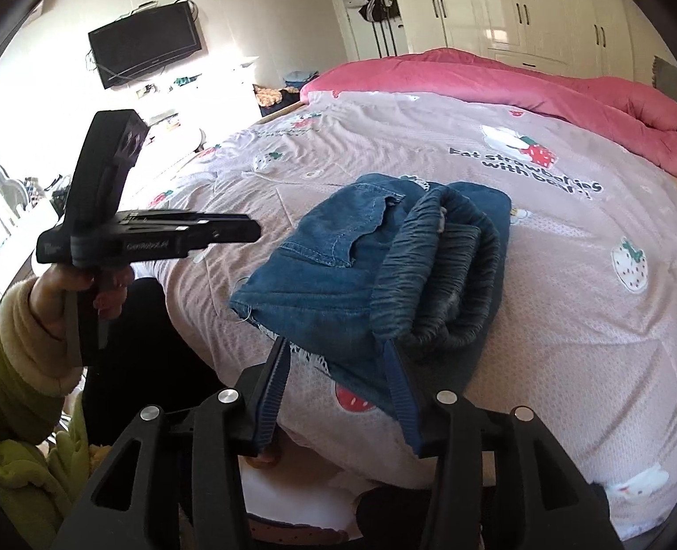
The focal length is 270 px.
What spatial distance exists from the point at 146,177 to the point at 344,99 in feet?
3.700

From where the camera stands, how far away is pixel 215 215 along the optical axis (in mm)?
215

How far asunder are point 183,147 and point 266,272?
1531 mm

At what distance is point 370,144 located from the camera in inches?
17.52

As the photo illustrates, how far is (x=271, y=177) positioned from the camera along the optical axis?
1.430 ft

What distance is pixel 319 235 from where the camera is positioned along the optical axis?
0.197m

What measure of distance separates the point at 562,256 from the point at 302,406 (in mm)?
267

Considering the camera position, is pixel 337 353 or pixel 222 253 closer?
pixel 337 353

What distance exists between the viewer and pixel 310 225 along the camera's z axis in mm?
213

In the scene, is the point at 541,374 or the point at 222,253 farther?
the point at 222,253

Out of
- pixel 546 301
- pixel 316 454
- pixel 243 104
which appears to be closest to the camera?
pixel 546 301

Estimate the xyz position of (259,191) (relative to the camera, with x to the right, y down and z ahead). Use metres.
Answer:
(-0.127, -0.134, 0.408)

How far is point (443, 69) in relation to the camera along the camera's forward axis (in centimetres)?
60.5

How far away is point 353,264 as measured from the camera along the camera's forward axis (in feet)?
0.561

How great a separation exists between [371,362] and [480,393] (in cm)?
7.5

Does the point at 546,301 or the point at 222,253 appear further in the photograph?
the point at 222,253

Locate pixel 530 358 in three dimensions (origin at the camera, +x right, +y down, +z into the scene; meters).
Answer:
(0.129, 0.056, 0.142)

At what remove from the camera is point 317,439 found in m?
0.206

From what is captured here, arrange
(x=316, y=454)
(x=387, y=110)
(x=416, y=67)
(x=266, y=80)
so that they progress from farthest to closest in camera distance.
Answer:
(x=266, y=80) > (x=416, y=67) > (x=387, y=110) > (x=316, y=454)

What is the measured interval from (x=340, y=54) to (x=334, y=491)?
383.4 centimetres

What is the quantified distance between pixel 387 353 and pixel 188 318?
0.885 feet

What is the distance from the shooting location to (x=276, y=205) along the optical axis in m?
0.355

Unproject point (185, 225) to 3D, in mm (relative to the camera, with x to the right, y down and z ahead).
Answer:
(-100, -33, 156)
